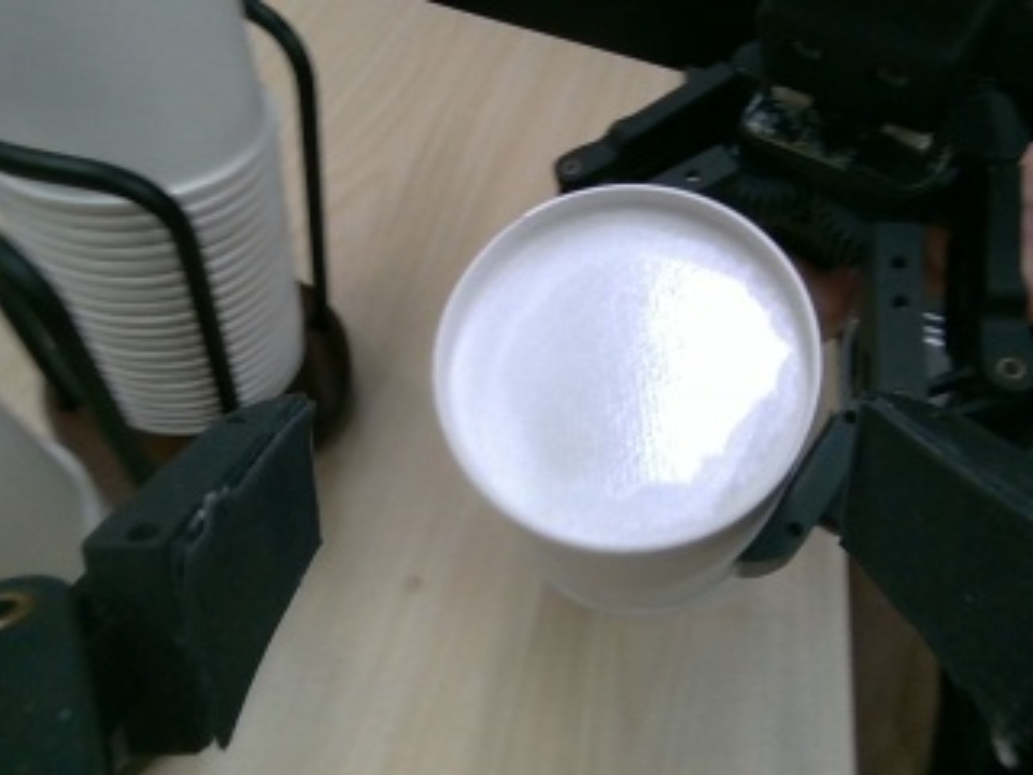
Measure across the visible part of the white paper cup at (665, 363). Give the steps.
Actual size: about 5.2 cm
Opposite edges: (492, 501), (790, 265)
Apparent size = sqrt((790 - 492)^2 + (501 - 265)^2) = 380 px
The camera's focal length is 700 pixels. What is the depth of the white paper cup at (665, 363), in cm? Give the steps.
Depth = focal length * actual size / apparent size = 700 * 5.2 / 380 = 9.6 cm
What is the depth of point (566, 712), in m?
0.213
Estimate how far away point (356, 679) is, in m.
0.210
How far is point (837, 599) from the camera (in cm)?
25.1
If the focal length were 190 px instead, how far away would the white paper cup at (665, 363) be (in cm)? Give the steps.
Depth = focal length * actual size / apparent size = 190 * 5.2 / 380 = 2.6 cm
